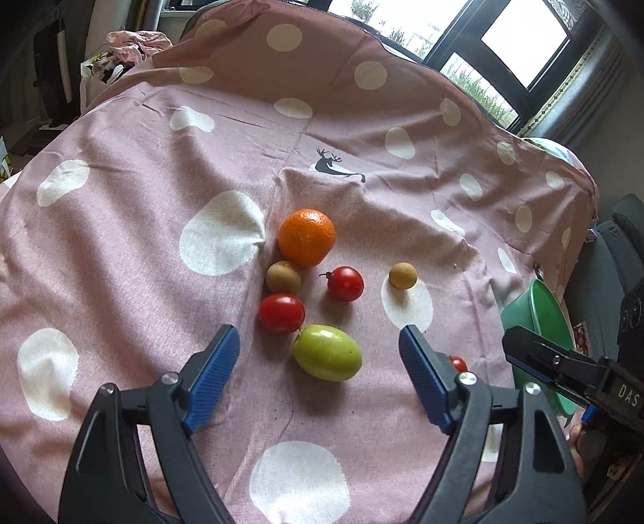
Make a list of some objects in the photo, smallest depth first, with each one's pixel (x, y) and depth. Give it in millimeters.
1. green jujube fruit: [328, 353], 140 mm
2. red cherry tomato: [278, 313], 152 mm
3. orange fruit: [305, 238], 176 mm
4. red cherry tomato: [459, 363], 184 mm
5. red cherry tomato: [345, 283], 187 mm

